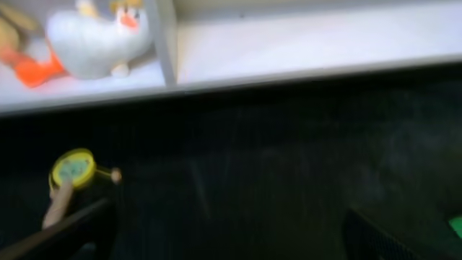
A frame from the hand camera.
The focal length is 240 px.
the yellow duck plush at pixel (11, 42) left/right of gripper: Left.
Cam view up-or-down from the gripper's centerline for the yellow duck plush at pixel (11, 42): Up.
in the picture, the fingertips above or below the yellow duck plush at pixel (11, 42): Below.
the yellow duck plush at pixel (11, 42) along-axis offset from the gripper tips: 162 mm.
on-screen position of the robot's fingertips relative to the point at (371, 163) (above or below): Below.
